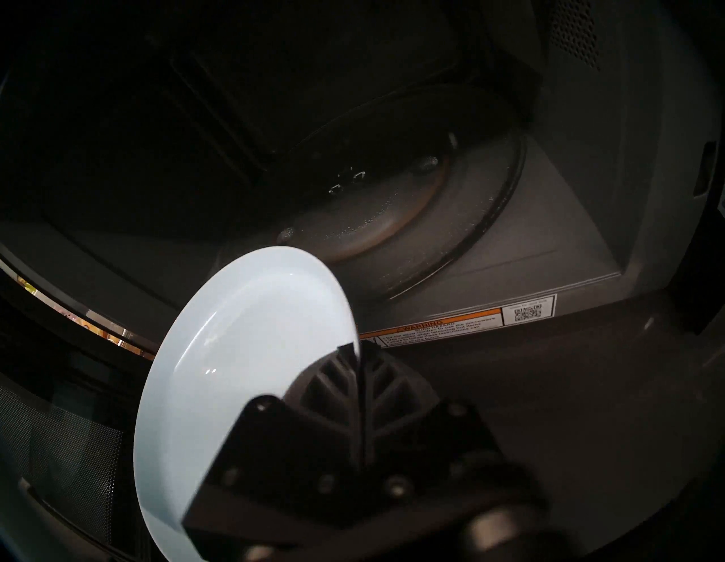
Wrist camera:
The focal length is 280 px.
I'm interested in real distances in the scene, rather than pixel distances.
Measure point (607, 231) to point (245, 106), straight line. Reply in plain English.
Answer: The distance of point (607, 231) from point (245, 106) is about 452 mm.
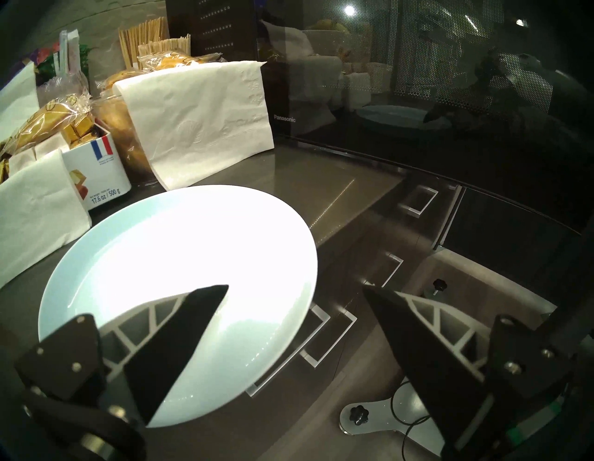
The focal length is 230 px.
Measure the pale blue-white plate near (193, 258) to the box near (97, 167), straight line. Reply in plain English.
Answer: The distance of the pale blue-white plate near (193, 258) from the box near (97, 167) is about 141 mm.
